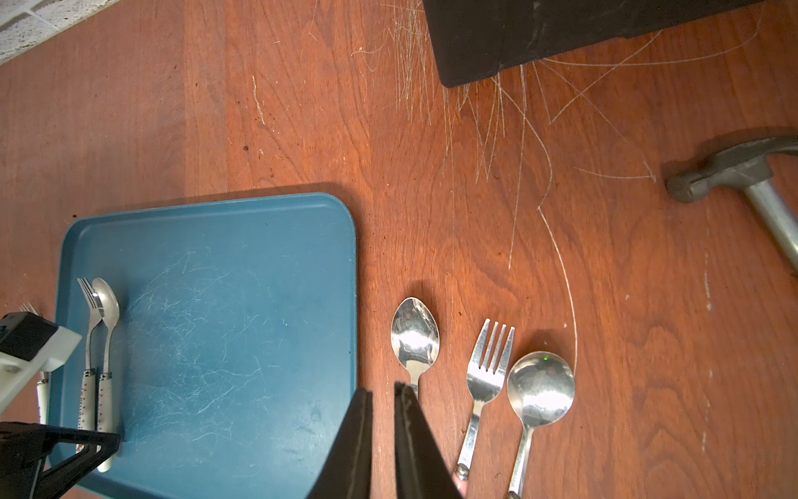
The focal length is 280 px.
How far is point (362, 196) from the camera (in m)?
0.228
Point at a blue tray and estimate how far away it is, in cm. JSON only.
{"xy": [231, 277], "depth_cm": 25.9}
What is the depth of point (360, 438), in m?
0.075
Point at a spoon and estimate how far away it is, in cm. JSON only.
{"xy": [414, 328], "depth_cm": 19.5}
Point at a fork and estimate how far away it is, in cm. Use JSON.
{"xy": [486, 375], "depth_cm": 18.7}
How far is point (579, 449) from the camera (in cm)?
17.1
